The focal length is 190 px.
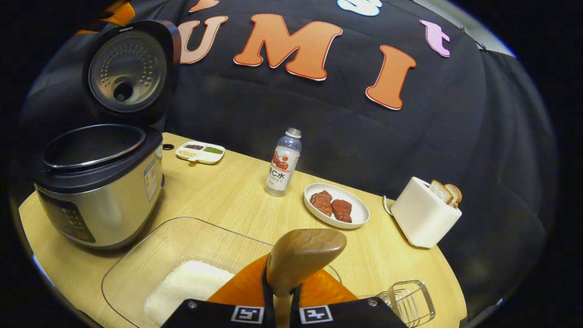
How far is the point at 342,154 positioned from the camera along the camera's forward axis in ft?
2.414

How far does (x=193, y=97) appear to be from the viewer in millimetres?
675

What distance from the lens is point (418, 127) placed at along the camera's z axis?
649 mm

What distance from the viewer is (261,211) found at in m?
0.412

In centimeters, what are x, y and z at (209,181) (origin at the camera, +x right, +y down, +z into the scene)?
(-22.5, 5.1, 46.9)

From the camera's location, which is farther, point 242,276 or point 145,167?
point 145,167

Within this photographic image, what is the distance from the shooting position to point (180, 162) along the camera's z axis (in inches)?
20.39

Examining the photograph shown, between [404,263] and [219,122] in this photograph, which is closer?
[404,263]

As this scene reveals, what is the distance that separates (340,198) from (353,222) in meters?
0.129

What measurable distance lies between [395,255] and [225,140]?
0.774 metres

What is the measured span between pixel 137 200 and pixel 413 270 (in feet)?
1.902

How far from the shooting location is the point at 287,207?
1.500ft

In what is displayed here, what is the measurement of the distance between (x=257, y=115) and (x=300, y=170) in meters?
0.312

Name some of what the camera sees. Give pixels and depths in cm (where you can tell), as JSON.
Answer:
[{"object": "small divided dish", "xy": [200, 151], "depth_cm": 59.3}, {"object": "wooden spoon", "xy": [305, 256], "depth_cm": 7.3}, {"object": "wire chopstick holder", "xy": [408, 302]}, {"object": "bottle", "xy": [283, 163], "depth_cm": 45.7}, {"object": "clear tray", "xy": [169, 258]}, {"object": "rice cooker", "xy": [97, 186]}]

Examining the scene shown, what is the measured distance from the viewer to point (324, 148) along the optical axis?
2.409 ft

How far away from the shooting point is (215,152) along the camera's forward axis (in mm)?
622

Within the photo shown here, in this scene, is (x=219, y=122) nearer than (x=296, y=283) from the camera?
No

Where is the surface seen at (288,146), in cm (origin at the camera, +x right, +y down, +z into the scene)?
(-0.7, -4.9, 45.1)
